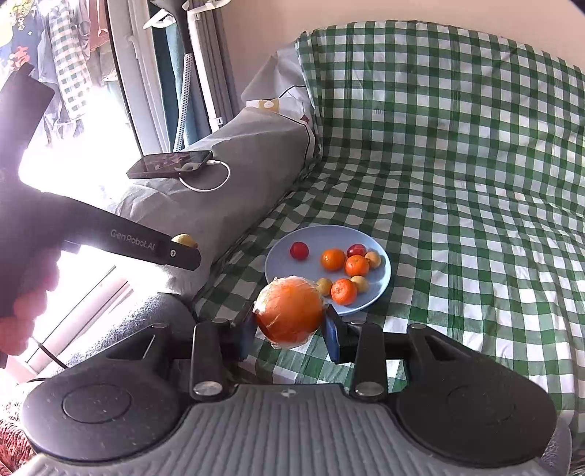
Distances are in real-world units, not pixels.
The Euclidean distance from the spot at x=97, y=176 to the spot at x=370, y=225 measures 1483 mm.
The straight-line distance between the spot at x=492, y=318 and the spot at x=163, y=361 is 419 mm.
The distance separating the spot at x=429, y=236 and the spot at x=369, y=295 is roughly 199 mm.
